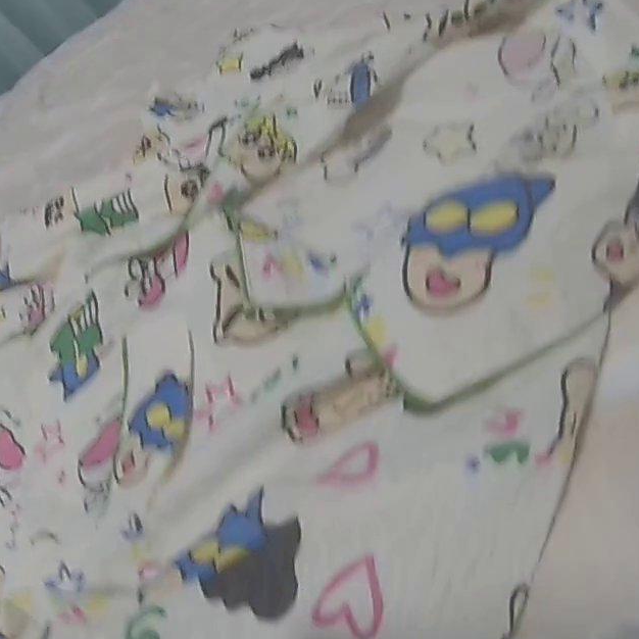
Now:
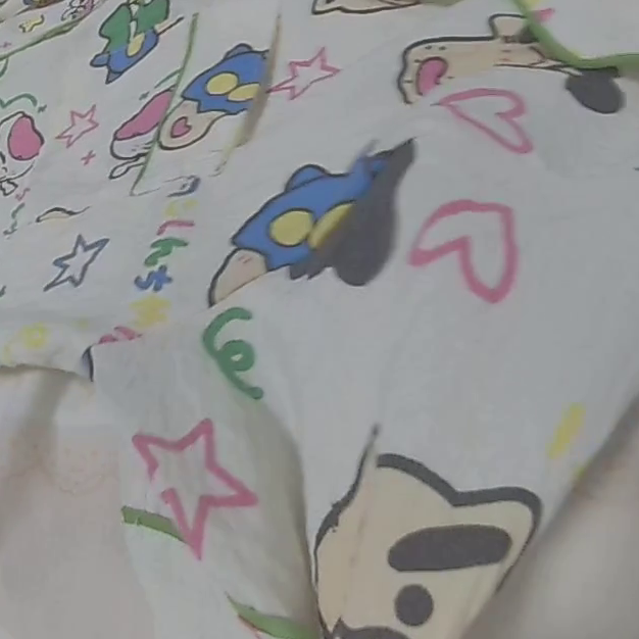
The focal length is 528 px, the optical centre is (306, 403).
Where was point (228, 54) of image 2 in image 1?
[158, 382]
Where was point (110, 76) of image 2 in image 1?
[67, 393]
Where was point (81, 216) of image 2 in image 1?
[63, 543]
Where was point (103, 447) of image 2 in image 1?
out of view
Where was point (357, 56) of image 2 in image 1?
[254, 387]
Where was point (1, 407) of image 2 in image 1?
out of view
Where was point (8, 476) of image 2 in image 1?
out of view
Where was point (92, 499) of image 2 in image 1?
out of view
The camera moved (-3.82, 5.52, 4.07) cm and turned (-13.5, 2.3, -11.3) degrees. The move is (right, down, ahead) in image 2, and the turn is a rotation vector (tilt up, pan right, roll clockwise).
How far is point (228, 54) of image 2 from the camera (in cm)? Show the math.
In image 1: (158, 382)
Lens distortion: too large to triangulate
Depth by eye ≈ 17.1 cm
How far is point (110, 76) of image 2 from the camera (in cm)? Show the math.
In image 1: (67, 393)
Lens distortion: too large to triangulate
Depth by eye ≈ 20.0 cm
